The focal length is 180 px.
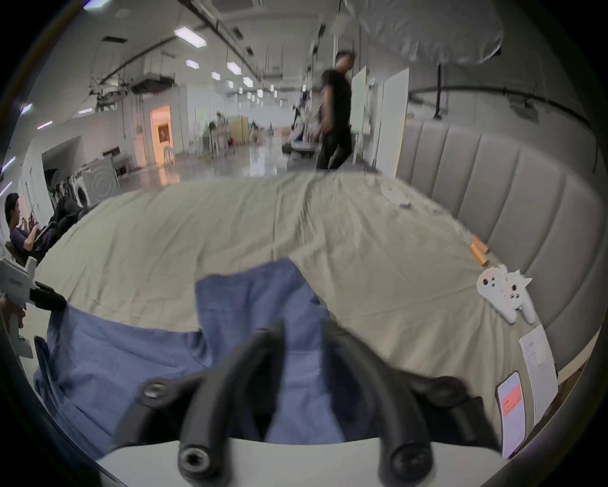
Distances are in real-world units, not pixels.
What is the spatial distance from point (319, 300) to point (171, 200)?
0.634 m

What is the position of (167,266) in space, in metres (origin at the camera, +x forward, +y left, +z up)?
(0.283, 0.264, -0.043)

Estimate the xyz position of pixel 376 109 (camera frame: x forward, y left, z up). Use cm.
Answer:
(250.5, -130.4, 242.6)

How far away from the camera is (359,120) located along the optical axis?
2.822 meters

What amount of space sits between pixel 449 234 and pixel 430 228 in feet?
0.205

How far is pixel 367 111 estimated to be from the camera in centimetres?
282.6

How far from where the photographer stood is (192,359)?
165 mm

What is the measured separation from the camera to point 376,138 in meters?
2.725

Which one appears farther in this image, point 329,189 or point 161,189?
point 161,189

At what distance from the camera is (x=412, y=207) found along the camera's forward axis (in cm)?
47.7

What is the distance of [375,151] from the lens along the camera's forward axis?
9.433 ft

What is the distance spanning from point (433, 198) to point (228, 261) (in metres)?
0.741

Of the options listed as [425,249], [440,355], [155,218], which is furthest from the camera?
[155,218]

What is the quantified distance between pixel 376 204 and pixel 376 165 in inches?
117.57

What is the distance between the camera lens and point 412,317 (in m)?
0.213

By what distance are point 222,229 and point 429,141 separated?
81.4cm

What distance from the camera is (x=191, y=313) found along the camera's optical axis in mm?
215

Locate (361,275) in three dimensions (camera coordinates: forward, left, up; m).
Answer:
(0.280, -0.094, -0.052)

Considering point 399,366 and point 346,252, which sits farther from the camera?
point 346,252

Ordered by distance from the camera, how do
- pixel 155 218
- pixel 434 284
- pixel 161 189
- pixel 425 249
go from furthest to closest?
pixel 161 189, pixel 155 218, pixel 425 249, pixel 434 284

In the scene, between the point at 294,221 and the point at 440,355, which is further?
the point at 294,221

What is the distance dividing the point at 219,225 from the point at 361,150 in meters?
4.088

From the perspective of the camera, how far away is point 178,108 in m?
4.068
